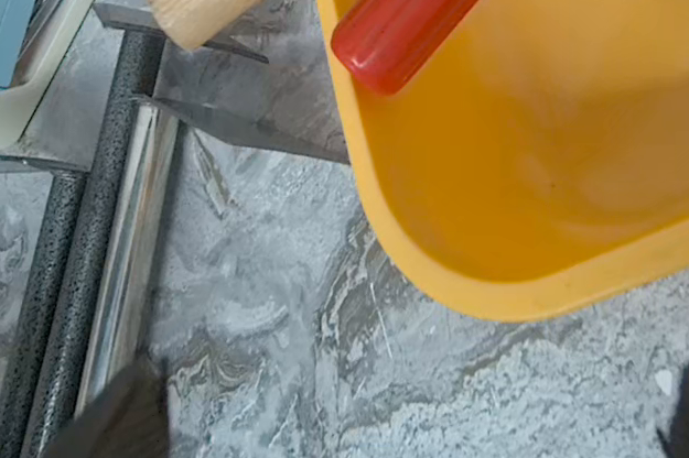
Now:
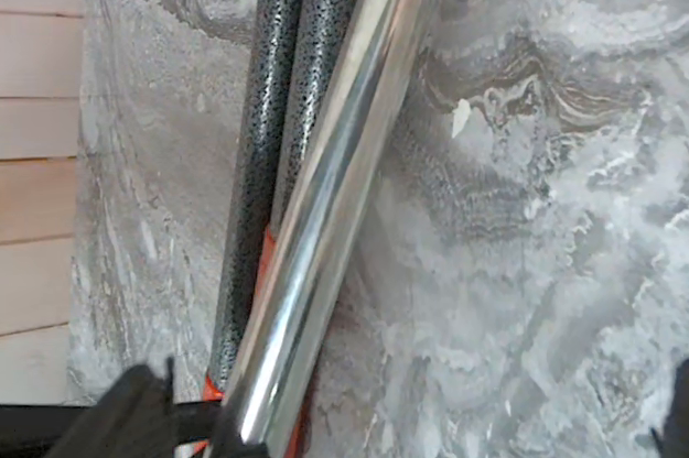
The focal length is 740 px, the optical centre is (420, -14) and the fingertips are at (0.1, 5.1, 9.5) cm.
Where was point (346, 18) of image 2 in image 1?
[87, 326]
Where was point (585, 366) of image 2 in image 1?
out of view
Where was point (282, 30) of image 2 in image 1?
[36, 338]
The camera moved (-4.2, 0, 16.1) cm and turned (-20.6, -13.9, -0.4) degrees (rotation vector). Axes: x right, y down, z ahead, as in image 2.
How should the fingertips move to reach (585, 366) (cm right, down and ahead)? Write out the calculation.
Match in image 1: out of view, so can't triangulate
Depth ≈ 19.5 cm
Right of the camera ≈ 4.4 cm
Down from the camera ≈ 9.4 cm
Offset = (right, down, depth) - fingertips = (4.4, 9.4, 19.5) - (0.1, 5.1, 9.5) = (4.3, 4.3, 10.0) cm
Between the fingers? no
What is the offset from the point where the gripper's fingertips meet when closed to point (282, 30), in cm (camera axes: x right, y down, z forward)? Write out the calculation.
Match in image 1: (36, 338)
Lens distortion: small, but non-square pixels can throw off triangulation
Depth ≈ 27.9 cm
Right of the camera ≈ -5.2 cm
Down from the camera ≈ 1.5 cm
Offset = (right, down, depth) - fingertips = (-5.2, 1.5, 27.9) - (0.1, 5.1, 9.5) = (-5.3, -3.6, 18.4) cm
Between the fingers? no
